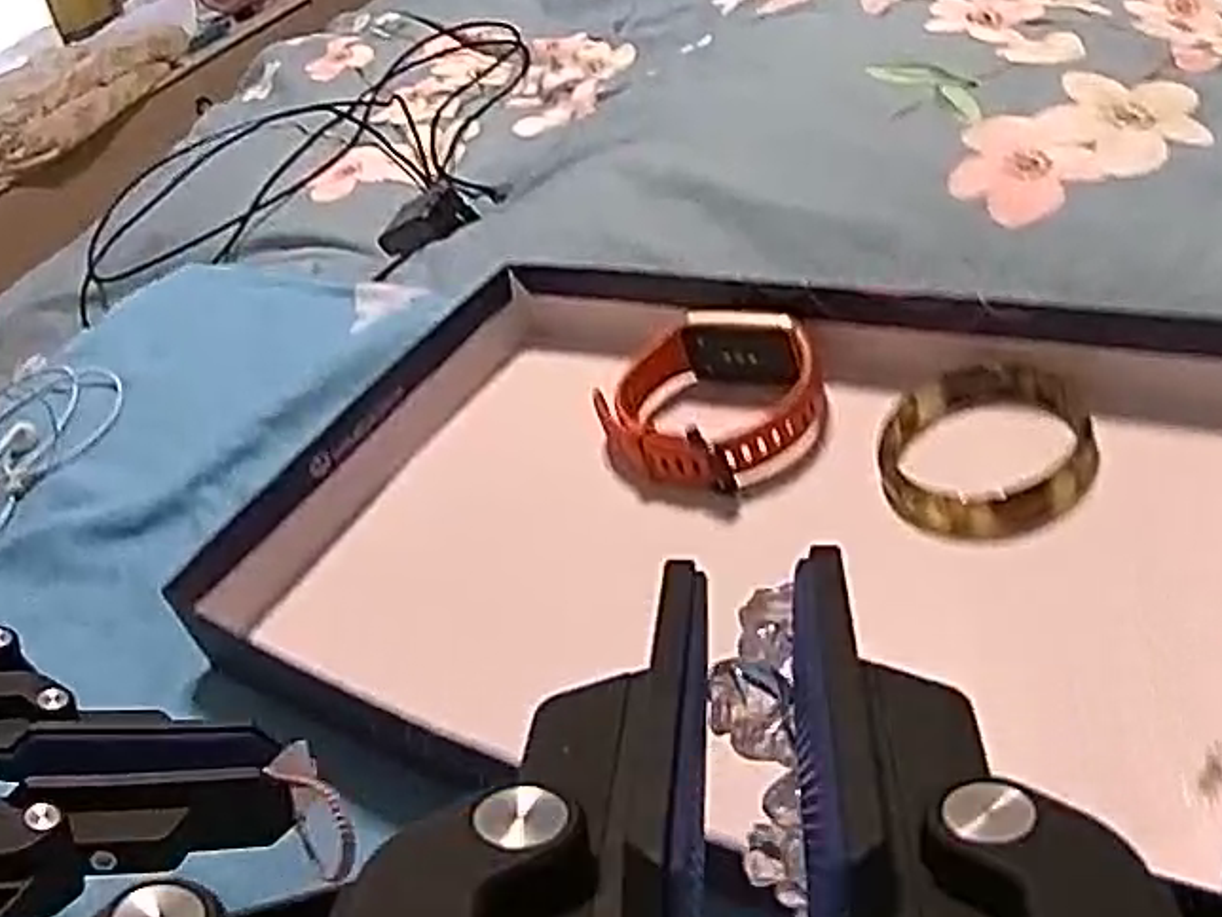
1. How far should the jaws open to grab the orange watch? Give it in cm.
7.1 cm
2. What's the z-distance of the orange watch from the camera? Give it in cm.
37.8 cm
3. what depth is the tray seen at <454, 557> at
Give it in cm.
35.1 cm
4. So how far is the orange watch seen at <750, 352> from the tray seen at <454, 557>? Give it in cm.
11.5 cm
